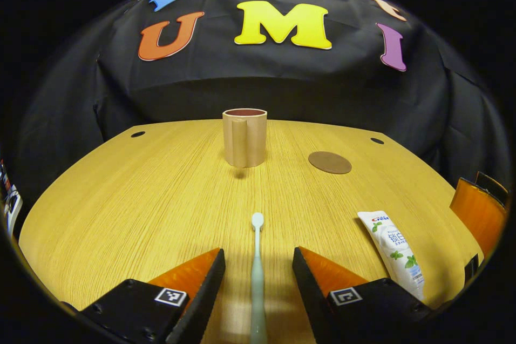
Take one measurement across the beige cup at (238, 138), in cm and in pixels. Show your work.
Actual size ≈ 6.8 cm
Opposite edges: (223, 138), (265, 138)
Size in the image = 265 - 223 = 42 px
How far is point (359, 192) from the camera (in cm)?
24.4
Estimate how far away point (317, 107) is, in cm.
53.0
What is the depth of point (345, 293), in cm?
6.6
